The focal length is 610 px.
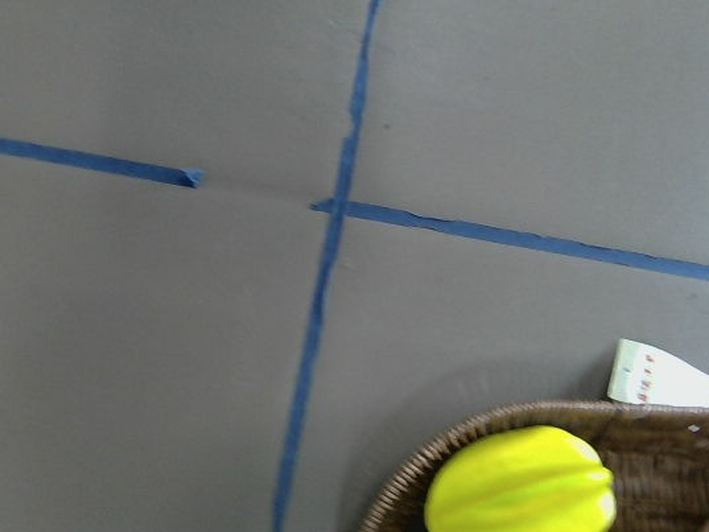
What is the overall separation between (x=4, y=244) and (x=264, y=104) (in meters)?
0.184

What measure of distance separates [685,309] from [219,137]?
1.067 feet

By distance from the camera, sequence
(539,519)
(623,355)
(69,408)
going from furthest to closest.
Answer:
(623,355), (69,408), (539,519)

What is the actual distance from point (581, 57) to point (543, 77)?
0.030m

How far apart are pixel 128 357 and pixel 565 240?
0.950ft

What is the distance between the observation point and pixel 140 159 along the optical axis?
38.1 centimetres

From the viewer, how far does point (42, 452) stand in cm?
36.4

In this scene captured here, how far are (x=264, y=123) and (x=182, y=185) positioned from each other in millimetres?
65

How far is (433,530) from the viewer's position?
0.334 meters

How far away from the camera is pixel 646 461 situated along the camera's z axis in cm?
39.2

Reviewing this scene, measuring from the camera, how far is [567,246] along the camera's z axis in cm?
40.6

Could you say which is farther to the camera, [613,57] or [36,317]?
[613,57]

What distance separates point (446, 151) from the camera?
40.2cm

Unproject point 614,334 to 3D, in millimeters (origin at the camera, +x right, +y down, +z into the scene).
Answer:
(170, 45, 406)

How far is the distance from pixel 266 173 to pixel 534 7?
0.210 metres

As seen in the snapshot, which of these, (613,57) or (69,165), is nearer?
(69,165)

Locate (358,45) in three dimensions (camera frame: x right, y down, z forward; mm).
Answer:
(2, -143, 400)

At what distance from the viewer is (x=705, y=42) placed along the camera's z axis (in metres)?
0.426

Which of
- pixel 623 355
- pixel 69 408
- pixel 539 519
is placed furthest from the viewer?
pixel 623 355

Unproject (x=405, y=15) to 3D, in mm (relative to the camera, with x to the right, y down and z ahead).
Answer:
(33, -164, 405)

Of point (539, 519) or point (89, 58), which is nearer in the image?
point (539, 519)

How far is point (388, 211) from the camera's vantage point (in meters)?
0.396

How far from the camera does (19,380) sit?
365 mm
